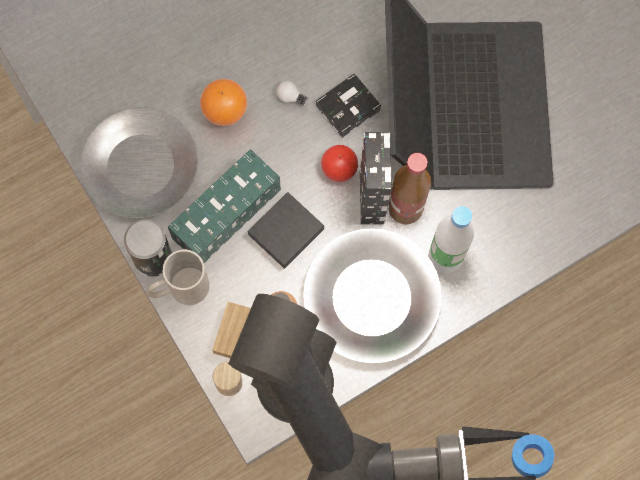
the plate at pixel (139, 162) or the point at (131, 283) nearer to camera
The plate at pixel (139, 162).

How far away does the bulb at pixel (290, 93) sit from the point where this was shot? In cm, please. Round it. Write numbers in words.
Two hundred fourteen centimetres.

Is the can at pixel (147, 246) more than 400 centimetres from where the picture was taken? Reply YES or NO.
NO.

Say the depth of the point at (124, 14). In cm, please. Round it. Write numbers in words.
Two hundred twenty-two centimetres.

